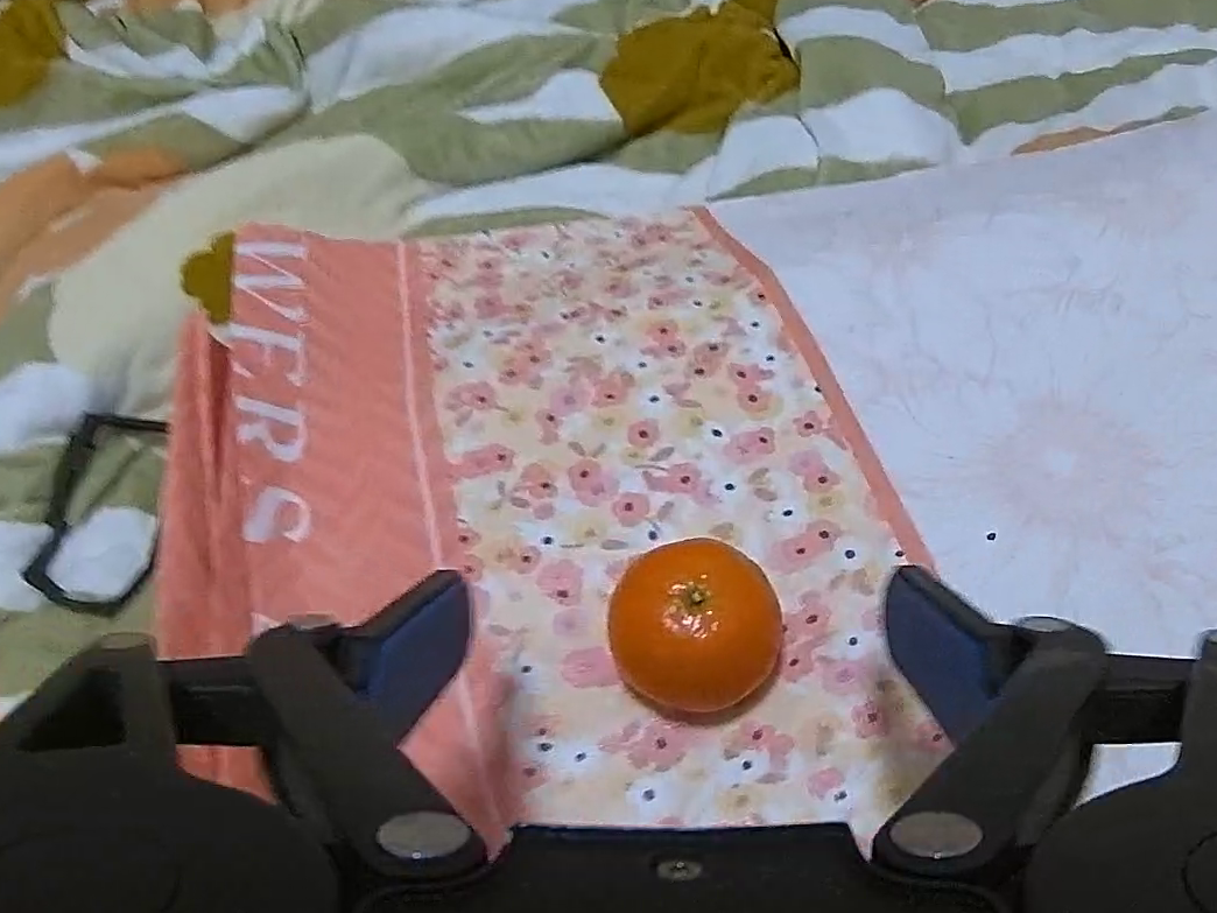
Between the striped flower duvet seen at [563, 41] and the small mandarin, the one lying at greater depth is the striped flower duvet.
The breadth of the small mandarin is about 0.037 m.
